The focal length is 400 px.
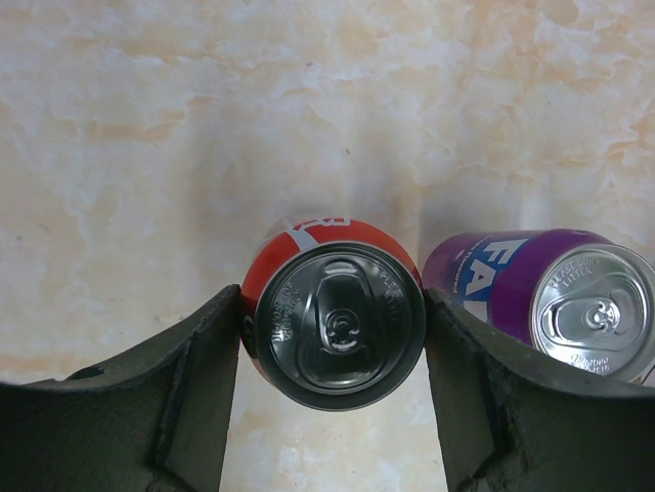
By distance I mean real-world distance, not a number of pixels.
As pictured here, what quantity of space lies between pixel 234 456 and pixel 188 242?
135 millimetres

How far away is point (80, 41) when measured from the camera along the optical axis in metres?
0.23

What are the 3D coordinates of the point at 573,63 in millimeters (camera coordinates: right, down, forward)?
(159, -121, 261)

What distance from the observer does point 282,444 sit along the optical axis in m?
0.25

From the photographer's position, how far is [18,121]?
23.3 centimetres

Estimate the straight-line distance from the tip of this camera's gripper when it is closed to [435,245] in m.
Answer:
0.12

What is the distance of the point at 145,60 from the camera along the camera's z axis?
0.24 m

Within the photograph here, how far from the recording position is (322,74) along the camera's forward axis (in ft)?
0.81

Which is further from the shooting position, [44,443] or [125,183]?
[125,183]

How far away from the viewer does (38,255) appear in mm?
235

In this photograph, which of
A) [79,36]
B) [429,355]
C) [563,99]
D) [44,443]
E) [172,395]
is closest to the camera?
[44,443]

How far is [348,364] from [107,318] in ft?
0.59

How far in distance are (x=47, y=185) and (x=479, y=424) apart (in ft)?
0.86

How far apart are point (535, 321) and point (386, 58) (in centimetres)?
18.5

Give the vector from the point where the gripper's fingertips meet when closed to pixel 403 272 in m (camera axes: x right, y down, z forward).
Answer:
(0.021, -0.011, -0.023)

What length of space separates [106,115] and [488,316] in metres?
0.24

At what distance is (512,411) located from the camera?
0.230ft

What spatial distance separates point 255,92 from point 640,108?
0.836ft

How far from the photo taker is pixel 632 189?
26.6 cm

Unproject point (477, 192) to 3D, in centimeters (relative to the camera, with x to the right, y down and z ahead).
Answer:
(9.3, -3.5, 25.7)

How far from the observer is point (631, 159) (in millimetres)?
266

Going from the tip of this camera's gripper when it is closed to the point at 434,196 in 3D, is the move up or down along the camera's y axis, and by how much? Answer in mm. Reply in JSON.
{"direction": "up", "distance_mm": 51}

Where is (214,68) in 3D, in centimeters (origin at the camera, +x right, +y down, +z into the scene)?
(-7.2, -10.9, 24.2)

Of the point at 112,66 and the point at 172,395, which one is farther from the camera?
the point at 112,66

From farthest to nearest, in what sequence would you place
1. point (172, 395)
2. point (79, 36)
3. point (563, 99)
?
1. point (563, 99)
2. point (79, 36)
3. point (172, 395)

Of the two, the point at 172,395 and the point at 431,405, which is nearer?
the point at 172,395

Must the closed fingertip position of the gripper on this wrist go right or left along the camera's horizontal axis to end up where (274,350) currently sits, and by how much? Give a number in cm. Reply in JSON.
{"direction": "left", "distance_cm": 1.9}
